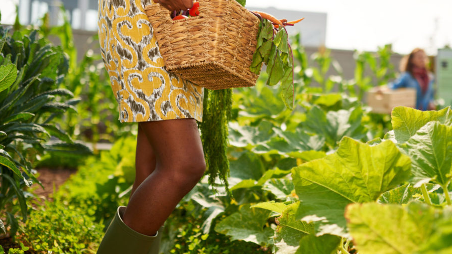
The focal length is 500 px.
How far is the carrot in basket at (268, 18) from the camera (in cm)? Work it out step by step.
Edges: (254, 10), (282, 24)
Physical size ~ 9.5 cm
Size in the image = sqrt((282 - 254)**2 + (24 - 10)**2) = 31 px
Distance from the camera = focal length * physical size / size in the image = 500 * 9.5 / 31 = 153.2 cm
